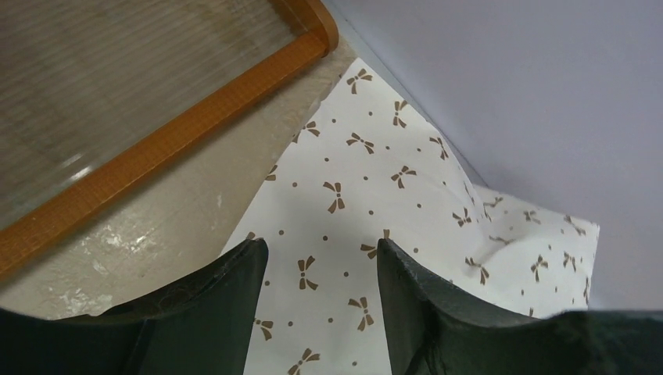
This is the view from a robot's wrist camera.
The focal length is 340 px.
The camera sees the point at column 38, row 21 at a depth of 21.6 centimetres.
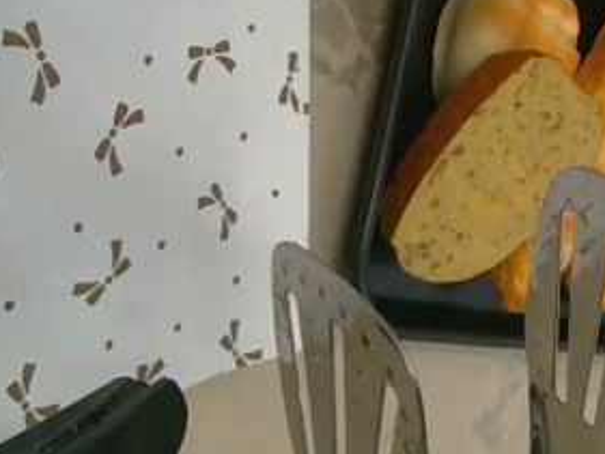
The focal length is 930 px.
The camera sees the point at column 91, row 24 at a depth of 22.3 centimetres.
